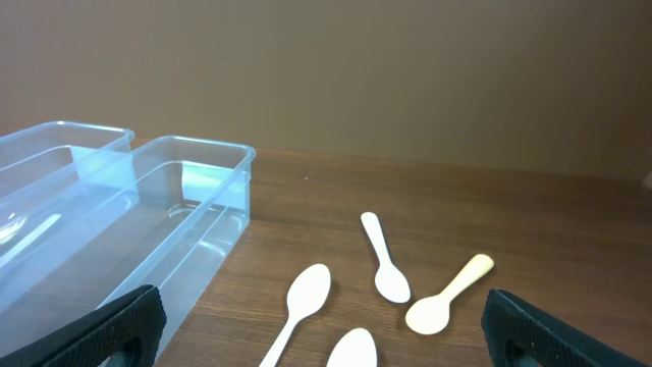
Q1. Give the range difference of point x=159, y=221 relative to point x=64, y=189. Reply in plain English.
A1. Along the optical axis, point x=159, y=221 lies beyond point x=64, y=189 by 3.1 inches.

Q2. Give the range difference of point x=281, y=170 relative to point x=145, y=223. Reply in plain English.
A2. Along the optical axis, point x=281, y=170 lies beyond point x=145, y=223 by 5.8 inches.

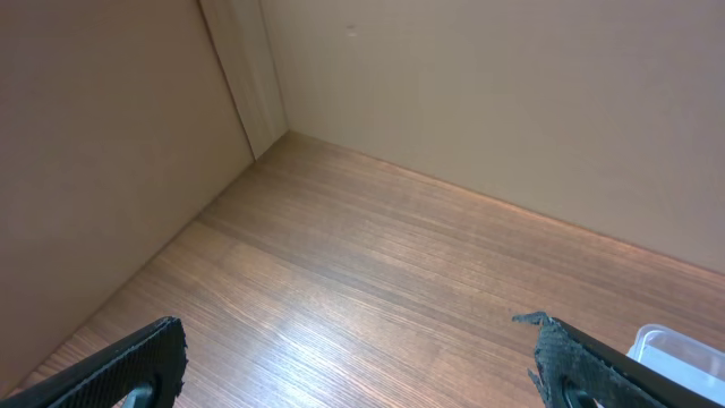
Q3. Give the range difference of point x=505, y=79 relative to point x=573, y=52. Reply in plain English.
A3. Along the optical axis, point x=505, y=79 lies beyond point x=573, y=52 by 2.6 inches.

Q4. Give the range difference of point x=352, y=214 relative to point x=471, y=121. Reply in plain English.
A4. Along the optical axis, point x=352, y=214 lies beyond point x=471, y=121 by 3.4 inches.

